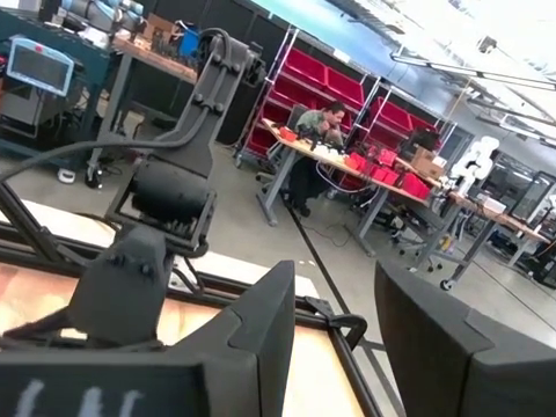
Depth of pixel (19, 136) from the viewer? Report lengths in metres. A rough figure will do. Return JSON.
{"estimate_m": 2.5}

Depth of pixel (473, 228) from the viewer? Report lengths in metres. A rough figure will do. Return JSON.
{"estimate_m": 3.9}

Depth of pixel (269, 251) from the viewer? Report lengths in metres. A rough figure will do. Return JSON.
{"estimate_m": 2.9}

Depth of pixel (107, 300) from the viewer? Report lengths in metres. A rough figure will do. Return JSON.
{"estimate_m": 0.3}

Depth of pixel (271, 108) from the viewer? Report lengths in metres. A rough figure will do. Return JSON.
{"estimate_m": 4.4}

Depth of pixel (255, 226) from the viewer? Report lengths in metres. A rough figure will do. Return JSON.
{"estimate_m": 3.2}

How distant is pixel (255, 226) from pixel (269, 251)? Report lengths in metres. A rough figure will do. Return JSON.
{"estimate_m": 0.4}

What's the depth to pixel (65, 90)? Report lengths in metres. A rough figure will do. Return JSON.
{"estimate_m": 2.3}

